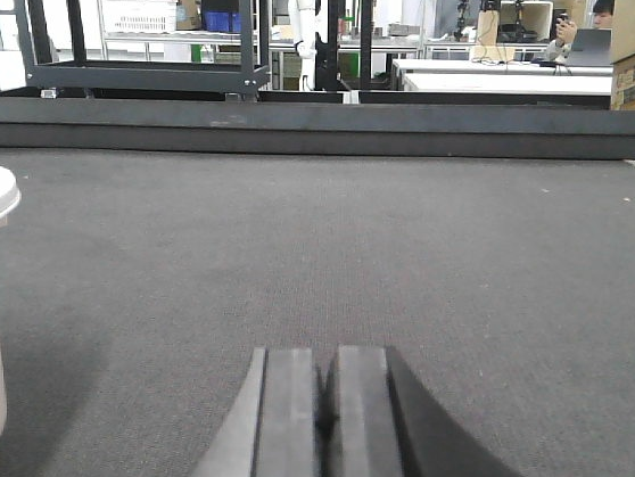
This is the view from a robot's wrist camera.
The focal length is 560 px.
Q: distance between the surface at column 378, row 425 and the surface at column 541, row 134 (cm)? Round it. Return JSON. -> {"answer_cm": 100}
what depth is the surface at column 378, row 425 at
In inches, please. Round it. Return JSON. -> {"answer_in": 3}
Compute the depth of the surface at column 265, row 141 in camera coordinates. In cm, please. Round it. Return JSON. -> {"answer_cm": 102}
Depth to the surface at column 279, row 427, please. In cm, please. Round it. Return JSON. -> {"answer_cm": 9}
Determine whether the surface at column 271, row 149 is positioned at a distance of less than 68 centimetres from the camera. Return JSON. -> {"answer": false}
